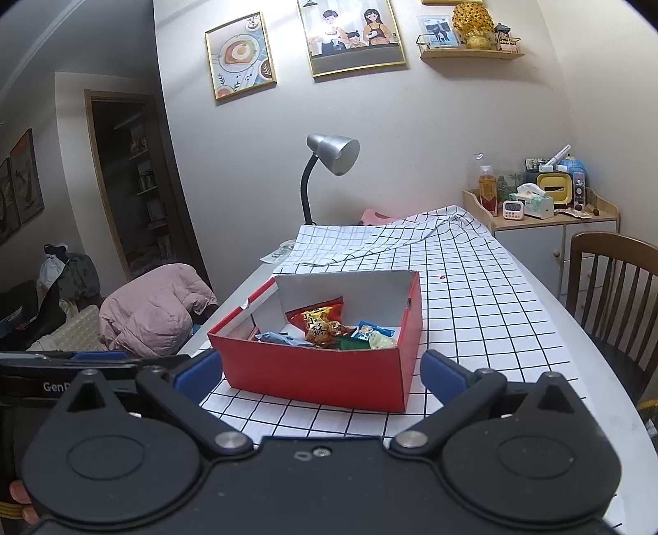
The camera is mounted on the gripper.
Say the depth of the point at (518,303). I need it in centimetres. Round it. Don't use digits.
Fifty-one centimetres
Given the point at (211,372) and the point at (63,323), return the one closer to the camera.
The point at (211,372)
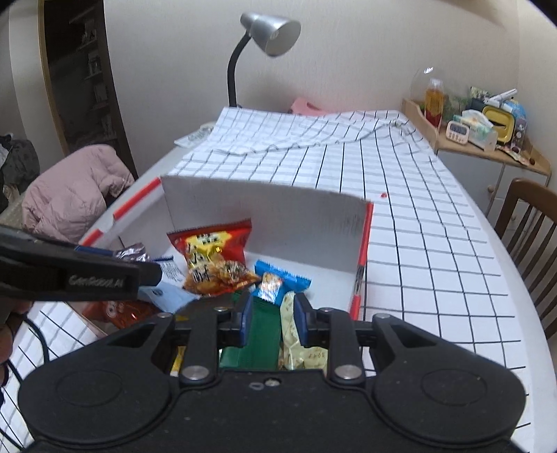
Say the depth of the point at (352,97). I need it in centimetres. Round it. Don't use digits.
Eighty-six centimetres
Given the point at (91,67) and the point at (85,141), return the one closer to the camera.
The point at (91,67)
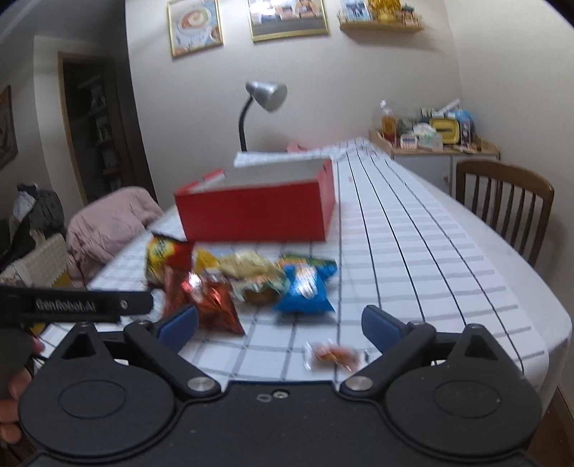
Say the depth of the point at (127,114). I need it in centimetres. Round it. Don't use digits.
Two hundred thirty-three centimetres
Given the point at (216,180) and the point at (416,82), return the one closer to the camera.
The point at (216,180)
